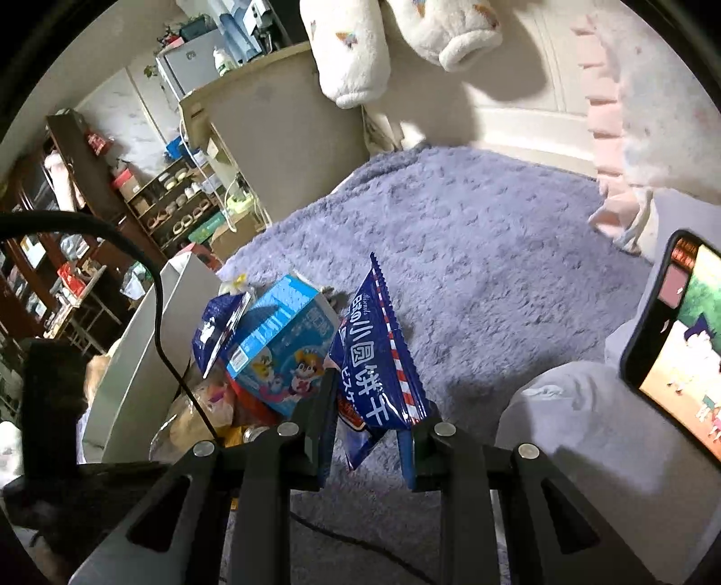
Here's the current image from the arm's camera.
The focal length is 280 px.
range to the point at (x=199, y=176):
165.8 centimeters.
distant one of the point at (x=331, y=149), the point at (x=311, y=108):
The point at (x=331, y=149).
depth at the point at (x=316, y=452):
7.1 centimeters.
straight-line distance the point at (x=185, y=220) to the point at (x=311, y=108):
199.2 centimeters.
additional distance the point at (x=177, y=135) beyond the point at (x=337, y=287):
123.7 centimeters.
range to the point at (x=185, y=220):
191.6 centimeters.
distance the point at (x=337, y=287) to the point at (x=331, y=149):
47.0 centimeters.
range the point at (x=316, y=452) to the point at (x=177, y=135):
262.3 centimeters.
